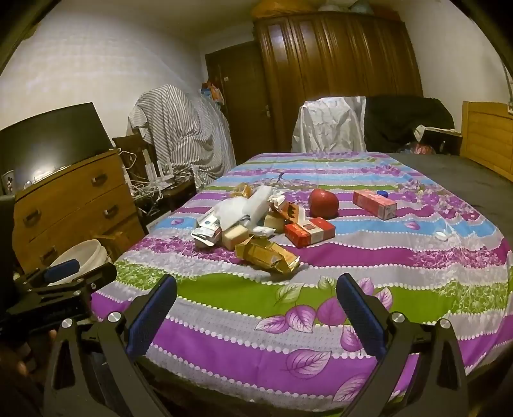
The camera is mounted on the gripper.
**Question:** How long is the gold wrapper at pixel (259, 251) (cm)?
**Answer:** Best guess, 9.7 cm.

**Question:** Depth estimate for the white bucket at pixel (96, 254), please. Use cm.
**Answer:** About 37.5 cm.

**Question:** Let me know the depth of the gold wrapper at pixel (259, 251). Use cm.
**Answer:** Depth: 30.4 cm.

